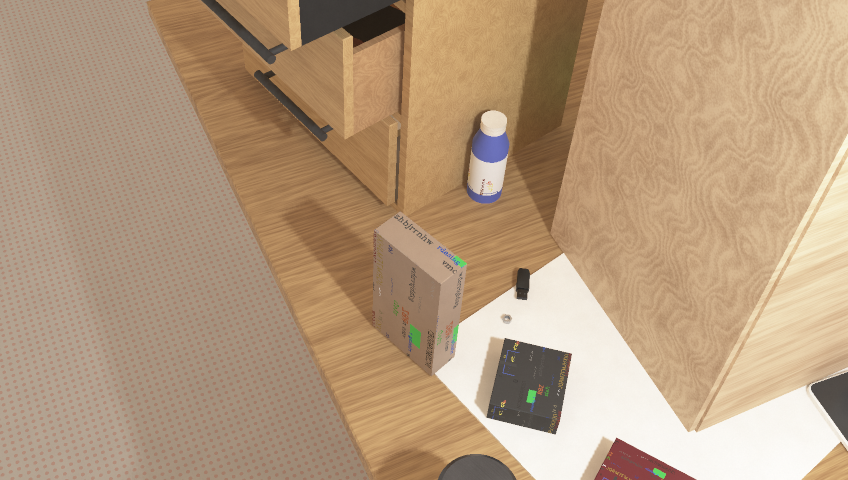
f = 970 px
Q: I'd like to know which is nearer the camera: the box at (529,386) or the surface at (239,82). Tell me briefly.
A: The box at (529,386) is nearer.
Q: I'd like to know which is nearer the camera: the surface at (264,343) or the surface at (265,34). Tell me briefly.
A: The surface at (265,34) is nearer.
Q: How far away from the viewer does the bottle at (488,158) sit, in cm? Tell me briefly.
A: That's 114.9 cm.
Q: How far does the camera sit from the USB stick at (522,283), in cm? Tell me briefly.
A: Estimated at 111.9 cm.
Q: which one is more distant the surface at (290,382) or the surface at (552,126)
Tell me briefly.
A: The surface at (290,382) is the more distant one.
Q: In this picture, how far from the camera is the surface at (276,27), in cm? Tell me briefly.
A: Approximately 89.9 cm.
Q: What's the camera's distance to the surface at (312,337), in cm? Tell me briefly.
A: I'd estimate 107.3 cm.
